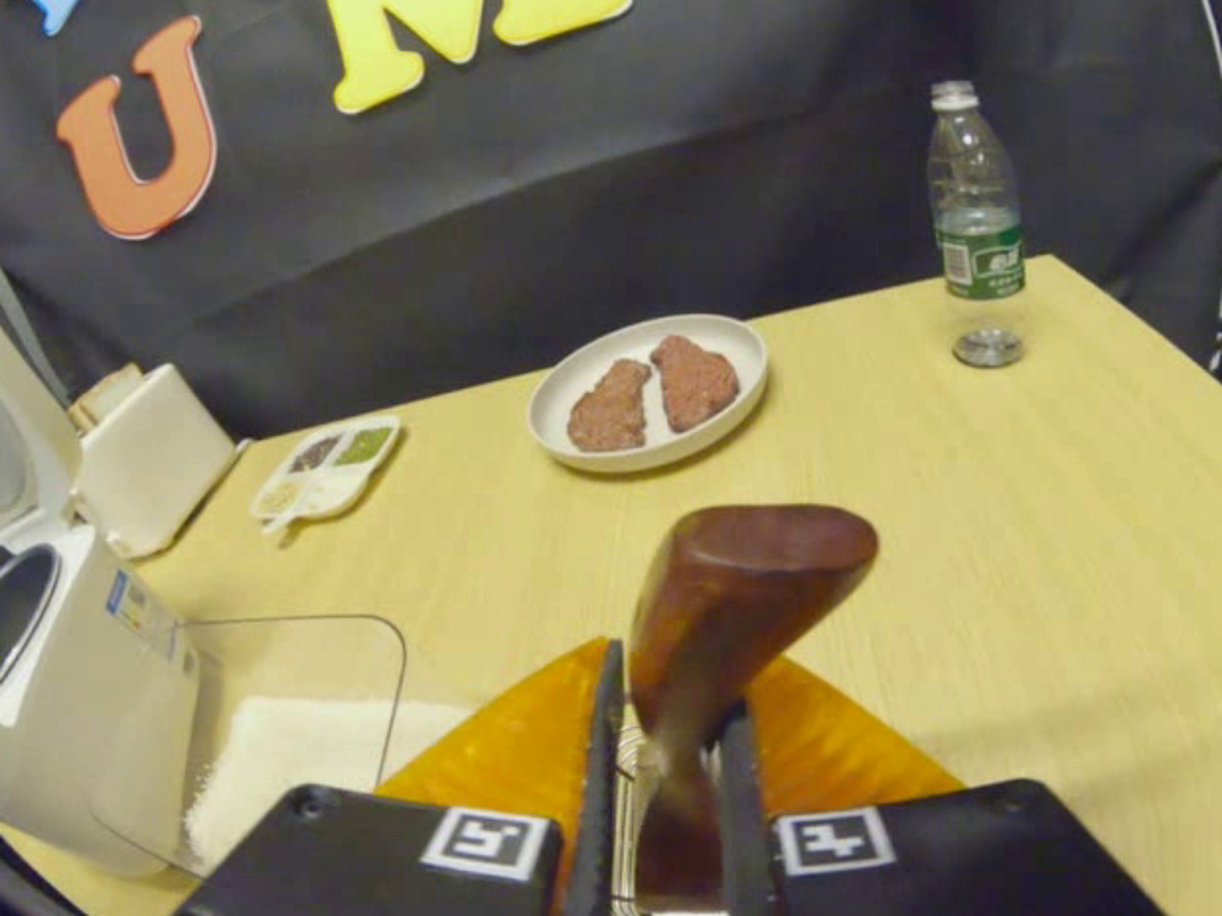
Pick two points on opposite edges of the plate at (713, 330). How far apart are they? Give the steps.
Physical size ≈ 20.6 cm
Opposite edges: (536, 435), (766, 351)
Size in the image = √((766 - 536)² + (435 - 351)²) = 245 px
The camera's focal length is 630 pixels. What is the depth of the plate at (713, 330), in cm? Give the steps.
Depth = focal length · physical size / size in the image = 630 · 20.6 / 245 = 53.0 cm
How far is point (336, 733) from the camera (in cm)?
26.9
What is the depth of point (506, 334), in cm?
72.5
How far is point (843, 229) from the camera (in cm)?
66.1
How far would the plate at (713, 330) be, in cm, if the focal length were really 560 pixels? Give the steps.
Depth = focal length · physical size / size in the image = 560 · 20.6 / 245 = 47.1 cm
